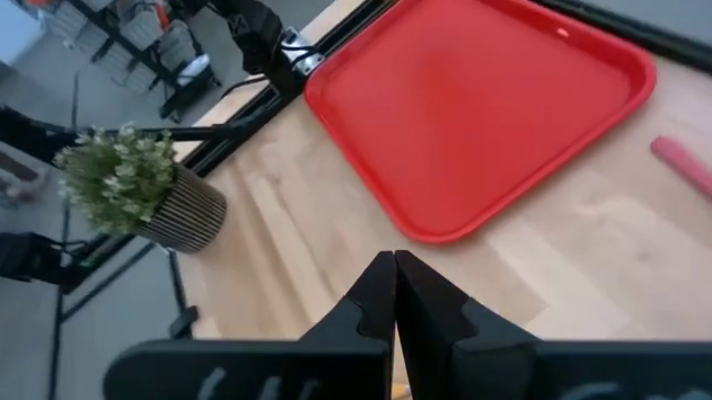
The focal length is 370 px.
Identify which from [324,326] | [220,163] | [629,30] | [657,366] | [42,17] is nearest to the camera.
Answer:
[657,366]

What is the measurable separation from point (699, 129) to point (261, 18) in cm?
60.0

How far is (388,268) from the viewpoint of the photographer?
0.294 feet

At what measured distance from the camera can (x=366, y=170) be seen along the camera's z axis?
0.54 meters

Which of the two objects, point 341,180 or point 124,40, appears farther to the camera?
point 124,40

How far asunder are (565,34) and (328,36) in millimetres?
422

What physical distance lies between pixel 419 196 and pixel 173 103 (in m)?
2.57

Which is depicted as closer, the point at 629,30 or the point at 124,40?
the point at 629,30

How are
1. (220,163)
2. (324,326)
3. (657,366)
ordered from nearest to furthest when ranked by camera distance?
(657,366) < (324,326) < (220,163)

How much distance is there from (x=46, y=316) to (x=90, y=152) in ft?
8.74

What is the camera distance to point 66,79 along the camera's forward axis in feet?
12.57

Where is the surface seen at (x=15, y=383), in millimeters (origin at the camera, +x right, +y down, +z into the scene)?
(-2059, 1112, 2184)

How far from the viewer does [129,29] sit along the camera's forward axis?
228.0 cm

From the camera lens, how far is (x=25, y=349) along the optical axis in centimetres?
230.7

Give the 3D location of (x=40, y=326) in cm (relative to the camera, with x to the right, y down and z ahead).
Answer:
(-206.8, 82.8, 235.9)

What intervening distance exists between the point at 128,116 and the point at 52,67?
2.54 m

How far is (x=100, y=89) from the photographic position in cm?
322.9

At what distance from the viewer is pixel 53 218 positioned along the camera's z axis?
2.70 metres

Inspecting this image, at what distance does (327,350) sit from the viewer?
35 mm

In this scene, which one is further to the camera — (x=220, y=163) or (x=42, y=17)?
(x=42, y=17)

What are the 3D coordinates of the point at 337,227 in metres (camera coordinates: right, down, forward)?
(-0.026, 0.039, 0.527)

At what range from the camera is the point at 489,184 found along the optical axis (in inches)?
17.81

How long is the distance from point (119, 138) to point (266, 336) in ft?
1.13
